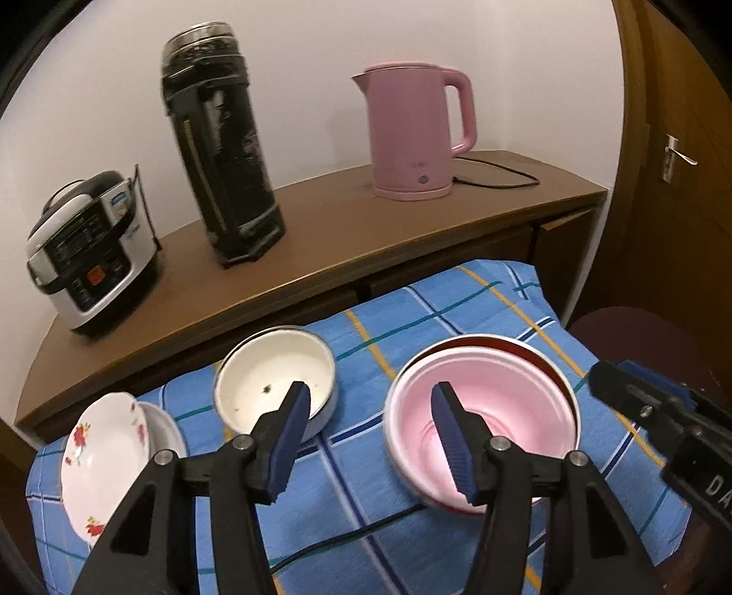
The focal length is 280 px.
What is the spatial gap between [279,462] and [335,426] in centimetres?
14.8

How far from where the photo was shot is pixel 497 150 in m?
0.741

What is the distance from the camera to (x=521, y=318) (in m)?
0.272

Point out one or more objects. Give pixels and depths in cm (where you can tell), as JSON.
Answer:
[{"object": "rice cooker", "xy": [92, 256]}, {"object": "red-lined bowl", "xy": [526, 353], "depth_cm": 17.7}, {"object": "pink bowl", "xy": [481, 412]}, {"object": "wooden sideboard", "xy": [343, 238], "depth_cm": 34.6}, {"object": "blue checked cloth", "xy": [357, 458], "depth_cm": 19.3}, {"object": "tilted floral plate", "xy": [101, 449]}]

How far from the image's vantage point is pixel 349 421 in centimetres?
21.7

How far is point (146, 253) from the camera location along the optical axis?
12.19 inches

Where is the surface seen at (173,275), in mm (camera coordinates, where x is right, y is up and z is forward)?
(-298, 58, 350)

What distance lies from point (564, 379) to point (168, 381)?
0.403 m

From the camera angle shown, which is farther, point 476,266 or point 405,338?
point 476,266

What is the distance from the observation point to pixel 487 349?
0.606 feet

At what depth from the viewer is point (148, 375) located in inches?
10.38

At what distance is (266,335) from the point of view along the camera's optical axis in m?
0.239

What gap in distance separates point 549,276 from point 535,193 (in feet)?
0.638

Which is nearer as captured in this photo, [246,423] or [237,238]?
[246,423]

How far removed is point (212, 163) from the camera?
0.238m

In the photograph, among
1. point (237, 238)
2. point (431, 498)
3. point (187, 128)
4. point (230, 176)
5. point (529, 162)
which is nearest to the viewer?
point (431, 498)

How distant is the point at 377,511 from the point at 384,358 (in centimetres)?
13.7

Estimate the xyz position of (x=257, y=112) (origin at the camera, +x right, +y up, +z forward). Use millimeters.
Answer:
(-236, 426, 446)
